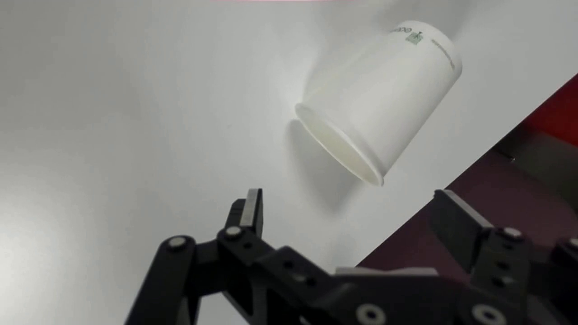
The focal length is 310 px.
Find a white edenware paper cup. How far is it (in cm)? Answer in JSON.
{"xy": [364, 114], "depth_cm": 17.3}
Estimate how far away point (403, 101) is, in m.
0.180
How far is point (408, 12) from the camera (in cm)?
22.2
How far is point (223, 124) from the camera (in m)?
0.221
